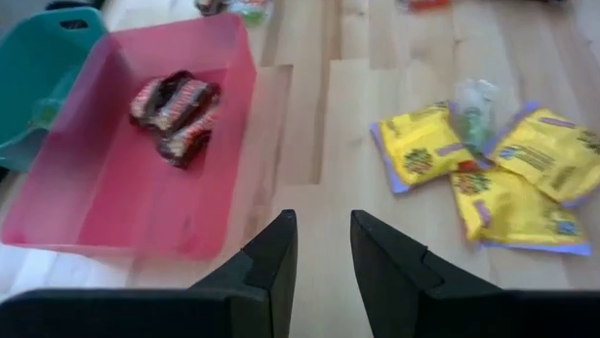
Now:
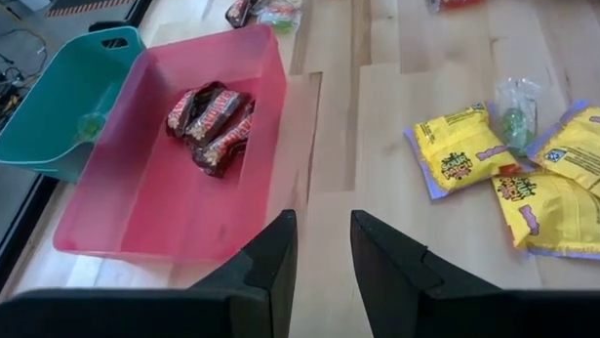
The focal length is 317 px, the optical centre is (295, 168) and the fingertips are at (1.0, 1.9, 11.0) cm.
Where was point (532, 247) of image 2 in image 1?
[484, 239]
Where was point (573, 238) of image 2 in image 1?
[520, 231]
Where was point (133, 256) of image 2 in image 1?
[90, 249]
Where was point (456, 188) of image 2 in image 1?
[417, 182]
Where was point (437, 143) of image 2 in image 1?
[401, 138]
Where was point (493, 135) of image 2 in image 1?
[452, 132]
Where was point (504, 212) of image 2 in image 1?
[460, 206]
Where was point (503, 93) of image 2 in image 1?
[463, 92]
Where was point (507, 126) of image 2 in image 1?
[466, 124]
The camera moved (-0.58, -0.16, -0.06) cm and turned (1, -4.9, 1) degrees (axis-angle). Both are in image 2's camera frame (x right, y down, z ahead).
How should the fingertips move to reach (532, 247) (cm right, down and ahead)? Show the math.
Same point in image 1: (484, 239)
Lens distortion: small
Corrected for the turn = (484, 239) rotated by (-1, 4.9, -1) degrees = (525, 245)
Disparity in x = 525 - 532 = -7 px, too small to triangulate
Estimated depth: about 22.2 cm
Right of the camera: about 16.8 cm
Down from the camera: about 5.6 cm
Offset = (right, down, depth) - fingertips = (16.8, 5.6, 22.2) - (1.0, 1.9, 11.0) = (15.8, 3.7, 11.2) cm
Between the fingers? no
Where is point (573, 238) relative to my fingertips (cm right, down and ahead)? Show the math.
Same point in image 1: (520, 231)
Lens distortion: small
Corrected for the turn = (520, 231) rotated by (-1, 4.9, -1) degrees = (566, 237)
Disparity in x = 566 - 573 = -7 px, too small to triangulate
Estimated depth: about 21.3 cm
Right of the camera: about 18.9 cm
Down from the camera: about 4.8 cm
Offset = (right, down, depth) - fingertips = (18.9, 4.8, 21.3) - (1.0, 1.9, 11.0) = (17.9, 2.9, 10.3) cm
Between the fingers? no
